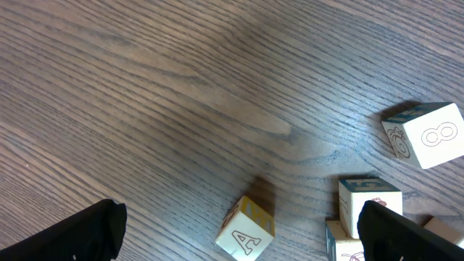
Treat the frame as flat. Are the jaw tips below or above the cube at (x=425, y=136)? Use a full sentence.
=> In the frame, the jaw tips are below the cube at (x=425, y=136).
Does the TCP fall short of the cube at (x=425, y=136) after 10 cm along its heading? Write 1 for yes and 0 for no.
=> 0
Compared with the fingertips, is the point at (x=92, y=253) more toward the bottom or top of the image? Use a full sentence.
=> The point at (x=92, y=253) is nearer the bottom of the image than the fingertips.
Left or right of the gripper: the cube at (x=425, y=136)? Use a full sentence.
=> Aligning the TCP with the cube at (x=425, y=136) requires a shift to the right.
